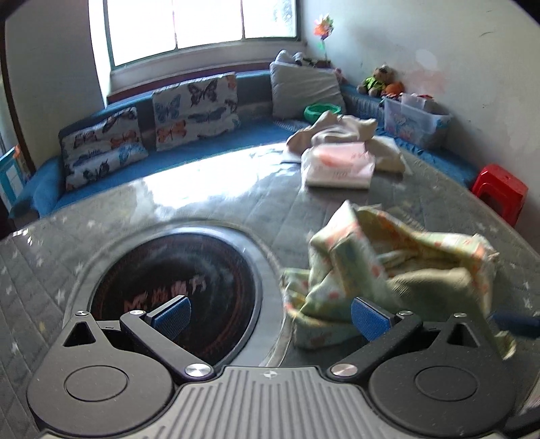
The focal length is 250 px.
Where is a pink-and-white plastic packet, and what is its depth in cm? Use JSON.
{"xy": [338, 165], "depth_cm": 43.6}
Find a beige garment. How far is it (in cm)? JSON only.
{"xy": [341, 128], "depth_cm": 57.1}
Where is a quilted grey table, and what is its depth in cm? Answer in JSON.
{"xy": [236, 209], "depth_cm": 42.3}
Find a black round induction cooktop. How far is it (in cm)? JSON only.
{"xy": [176, 287], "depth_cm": 30.9}
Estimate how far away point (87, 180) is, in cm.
132.8
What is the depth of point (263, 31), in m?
2.275
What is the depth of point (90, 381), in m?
0.045
